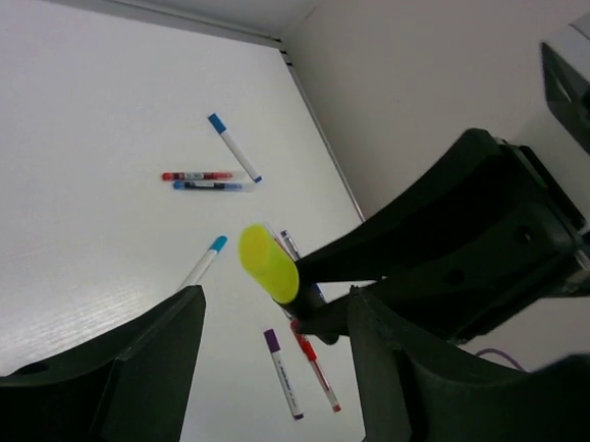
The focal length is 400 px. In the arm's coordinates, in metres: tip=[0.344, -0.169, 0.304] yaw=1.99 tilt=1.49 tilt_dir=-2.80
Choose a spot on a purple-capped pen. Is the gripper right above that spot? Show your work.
Purple-capped pen: pixel (269, 335)
Spot straight below the gripper: (44, 412)
Gap right in the image ≈ 0.241 m
Gap up in the image ≈ 0.127 m
Image right, in the arm's axes = (cos(yaw), sin(yaw)) = (cos(1.99), sin(1.99)) = (-0.407, 0.913)
Image up, in the arm's axes = (-sin(yaw), cos(yaw)) = (-0.913, -0.407)
Move = gap right * image right + gap up * image up = 0.241 * (-0.407, 0.913) + 0.127 * (-0.913, -0.407) = (-0.214, 0.168) m
Target = tip + move = (0.344, -0.169) + (-0.214, 0.168) = (0.130, -0.001) m
Length of the move = sqrt((-0.214)^2 + 0.168^2) = 0.272 m
Lined up (within 0.02 m)? 0.272 >= 0.02, so no
